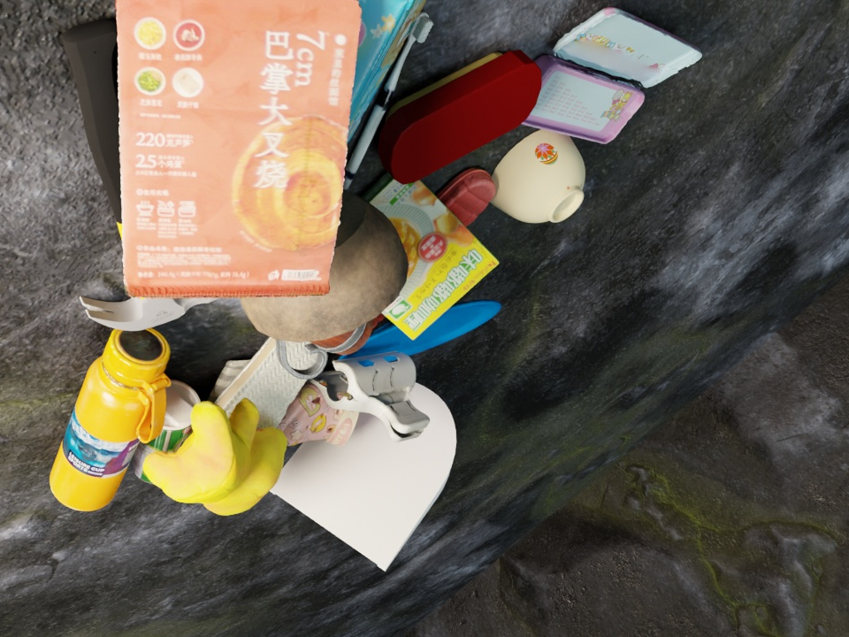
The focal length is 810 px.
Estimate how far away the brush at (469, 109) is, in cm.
78.4
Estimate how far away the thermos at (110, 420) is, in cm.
84.2
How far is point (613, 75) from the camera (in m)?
0.855
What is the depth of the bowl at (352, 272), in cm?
75.2
